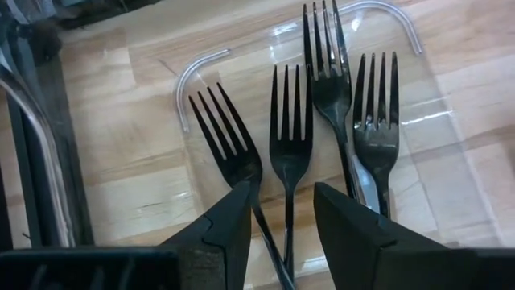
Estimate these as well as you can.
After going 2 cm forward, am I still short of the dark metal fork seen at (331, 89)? yes
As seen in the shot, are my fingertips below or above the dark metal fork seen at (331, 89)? below
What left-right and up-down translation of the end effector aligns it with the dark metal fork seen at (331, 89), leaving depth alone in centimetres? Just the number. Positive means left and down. -2.9, -3.7
